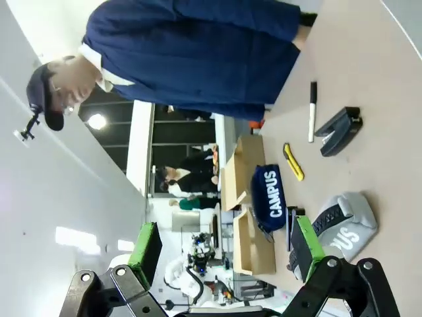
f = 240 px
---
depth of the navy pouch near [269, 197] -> 0.713m
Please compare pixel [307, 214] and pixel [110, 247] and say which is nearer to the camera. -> pixel [307, 214]
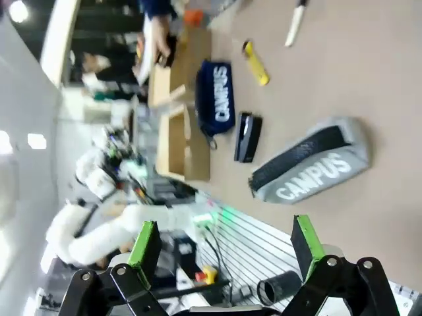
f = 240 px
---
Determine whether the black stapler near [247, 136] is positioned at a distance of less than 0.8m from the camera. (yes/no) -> yes
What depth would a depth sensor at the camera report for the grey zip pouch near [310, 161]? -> 0.317m
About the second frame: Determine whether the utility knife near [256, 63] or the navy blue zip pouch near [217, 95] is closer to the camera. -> the utility knife
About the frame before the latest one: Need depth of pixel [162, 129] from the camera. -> 5.632m
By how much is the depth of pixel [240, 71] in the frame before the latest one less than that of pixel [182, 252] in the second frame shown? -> 1.690m
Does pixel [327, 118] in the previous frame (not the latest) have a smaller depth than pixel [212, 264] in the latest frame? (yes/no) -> yes
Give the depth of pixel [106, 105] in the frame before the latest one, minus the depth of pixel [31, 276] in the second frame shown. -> 2.456m
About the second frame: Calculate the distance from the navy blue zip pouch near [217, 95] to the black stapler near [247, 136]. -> 0.168m
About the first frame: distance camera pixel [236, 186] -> 1.029m
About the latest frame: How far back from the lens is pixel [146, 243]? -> 0.118m
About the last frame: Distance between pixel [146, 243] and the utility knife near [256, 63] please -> 0.497m
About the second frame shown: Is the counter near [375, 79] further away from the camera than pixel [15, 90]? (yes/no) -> no
